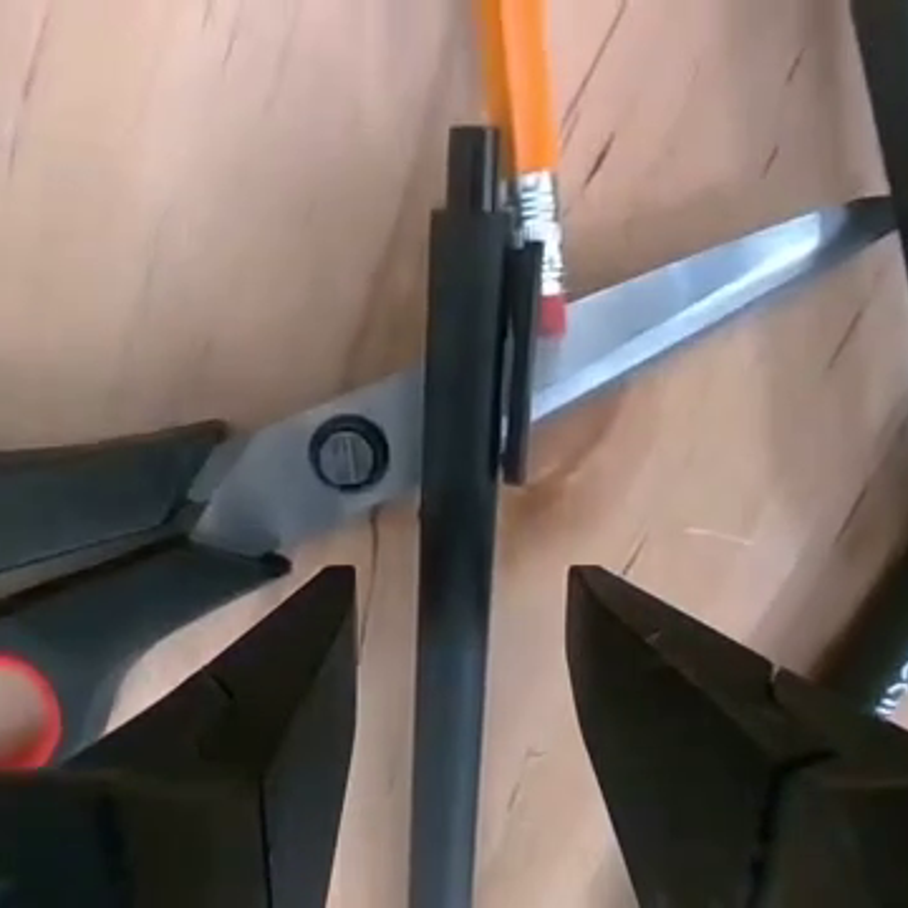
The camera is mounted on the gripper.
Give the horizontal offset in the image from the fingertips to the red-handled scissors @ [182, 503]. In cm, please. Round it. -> left 4
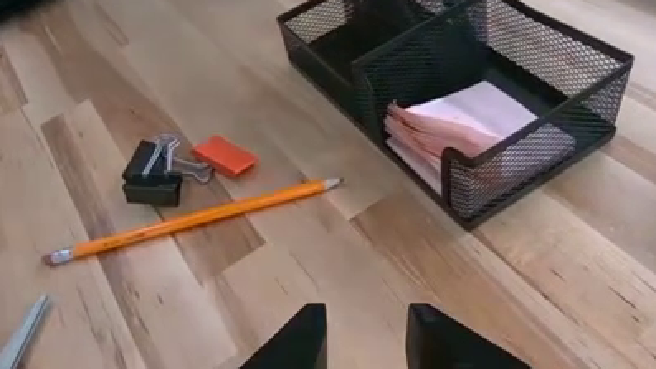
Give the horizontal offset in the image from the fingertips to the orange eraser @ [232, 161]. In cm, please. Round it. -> left 7
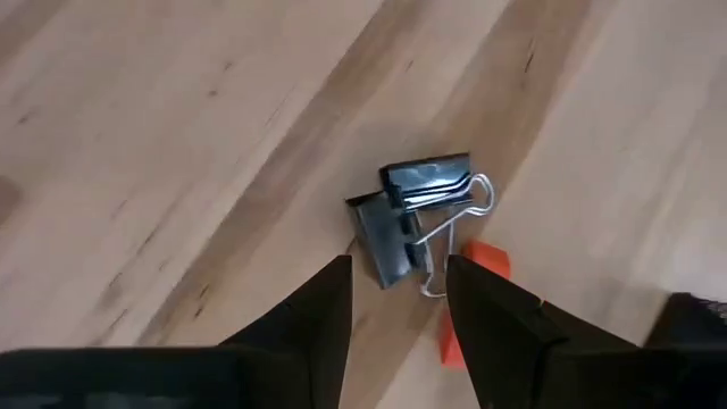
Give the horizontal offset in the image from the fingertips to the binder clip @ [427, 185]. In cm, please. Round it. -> right 1
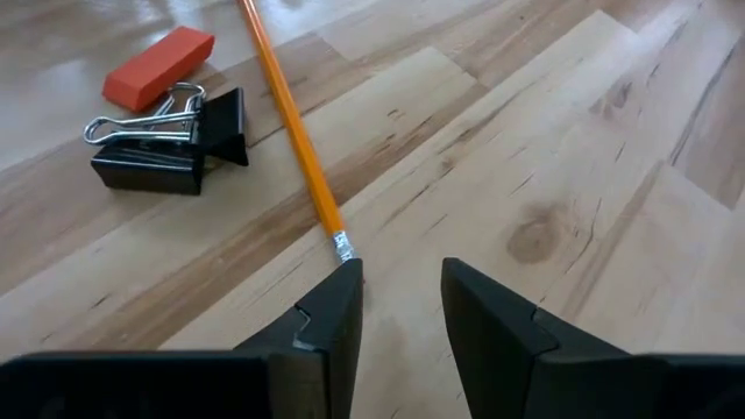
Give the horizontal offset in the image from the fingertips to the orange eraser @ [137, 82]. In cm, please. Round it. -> left 10
